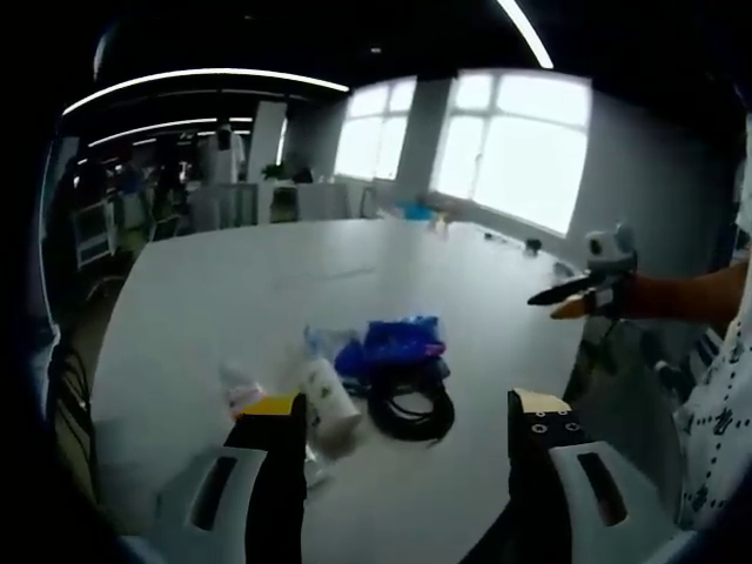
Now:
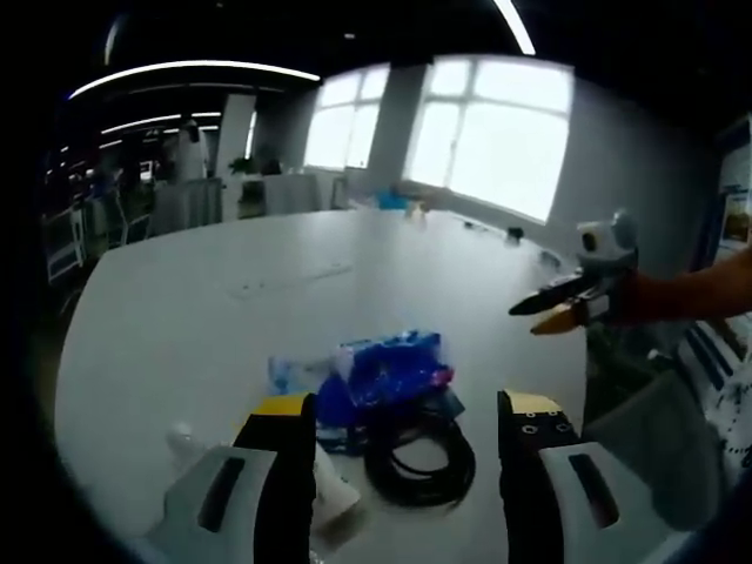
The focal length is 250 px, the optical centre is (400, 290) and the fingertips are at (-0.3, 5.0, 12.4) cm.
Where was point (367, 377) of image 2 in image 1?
[377, 345]
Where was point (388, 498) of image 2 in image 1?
[383, 432]
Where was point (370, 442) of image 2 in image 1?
[373, 388]
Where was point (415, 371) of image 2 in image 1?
[415, 344]
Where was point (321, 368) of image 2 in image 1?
[344, 336]
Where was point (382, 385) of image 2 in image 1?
[388, 351]
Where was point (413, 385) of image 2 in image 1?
[411, 353]
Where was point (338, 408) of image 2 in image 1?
[354, 363]
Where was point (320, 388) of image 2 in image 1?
[341, 350]
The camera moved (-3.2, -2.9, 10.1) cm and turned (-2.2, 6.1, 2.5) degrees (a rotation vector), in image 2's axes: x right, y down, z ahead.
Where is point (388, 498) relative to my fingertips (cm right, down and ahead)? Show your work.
Match in image 1: (383, 432)
Lens distortion: too large to triangulate
Depth by eye ~ 16.9 cm
Right of the camera ~ -1.1 cm
Down from the camera ~ 18.9 cm
From the fingertips = (right, down, depth) - fingertips = (-1.1, 18.9, 16.9) - (-0.3, 5.0, 12.4) = (-0.8, 13.9, 4.5) cm
Between the fingers? no
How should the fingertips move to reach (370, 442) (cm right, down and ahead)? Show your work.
Match in image 1: (373, 388)
Lens distortion: too large to triangulate
Depth by eye ~ 20.7 cm
Right of the camera ~ -2.8 cm
Down from the camera ~ 14.5 cm
From the fingertips = (right, down, depth) - fingertips = (-2.8, 14.5, 20.7) - (-0.3, 5.0, 12.4) = (-2.5, 9.5, 8.3) cm
Between the fingers? no
